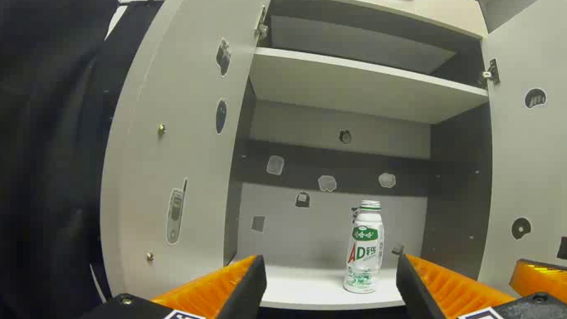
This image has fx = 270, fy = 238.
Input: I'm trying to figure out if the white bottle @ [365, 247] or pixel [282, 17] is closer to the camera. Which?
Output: white bottle @ [365, 247]
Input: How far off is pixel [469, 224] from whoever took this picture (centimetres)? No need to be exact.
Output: 44
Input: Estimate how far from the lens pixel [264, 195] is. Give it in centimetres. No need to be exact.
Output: 63
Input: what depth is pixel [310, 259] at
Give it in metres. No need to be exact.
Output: 0.62
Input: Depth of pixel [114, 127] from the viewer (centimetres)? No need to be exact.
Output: 13
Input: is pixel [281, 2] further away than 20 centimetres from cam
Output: Yes
